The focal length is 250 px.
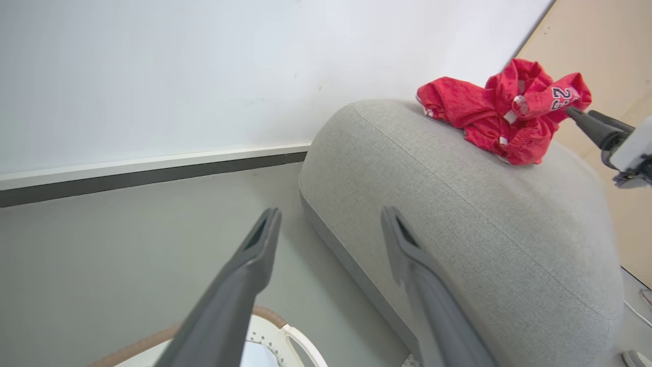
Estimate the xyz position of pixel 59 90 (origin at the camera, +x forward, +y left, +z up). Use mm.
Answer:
(367, 421, 164)

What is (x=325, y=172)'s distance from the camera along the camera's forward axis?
1.617 ft

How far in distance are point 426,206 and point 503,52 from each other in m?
1.35

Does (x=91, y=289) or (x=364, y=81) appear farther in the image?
(x=364, y=81)

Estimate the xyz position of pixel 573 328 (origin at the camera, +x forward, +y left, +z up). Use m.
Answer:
(0.278, -0.292, -0.160)

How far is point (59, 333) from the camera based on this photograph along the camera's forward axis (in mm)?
329

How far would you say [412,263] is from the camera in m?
0.08

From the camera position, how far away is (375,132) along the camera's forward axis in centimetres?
42.8

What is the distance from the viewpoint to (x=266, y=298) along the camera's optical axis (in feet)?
1.57

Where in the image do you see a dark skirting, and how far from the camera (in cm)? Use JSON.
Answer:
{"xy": [153, 176], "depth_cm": 55.9}

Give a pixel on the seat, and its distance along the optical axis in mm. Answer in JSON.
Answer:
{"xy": [458, 213], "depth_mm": 346}

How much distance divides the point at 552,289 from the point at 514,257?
5.4cm

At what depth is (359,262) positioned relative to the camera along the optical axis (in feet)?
1.55

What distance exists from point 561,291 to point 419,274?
0.35 meters

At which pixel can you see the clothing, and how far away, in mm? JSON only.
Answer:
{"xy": [505, 115], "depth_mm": 406}

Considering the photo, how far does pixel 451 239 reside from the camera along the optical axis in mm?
344

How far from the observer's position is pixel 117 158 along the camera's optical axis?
49.2 centimetres

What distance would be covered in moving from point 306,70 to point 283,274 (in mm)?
497

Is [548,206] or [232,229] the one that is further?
[232,229]

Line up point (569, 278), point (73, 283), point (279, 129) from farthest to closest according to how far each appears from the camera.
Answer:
point (279, 129)
point (73, 283)
point (569, 278)
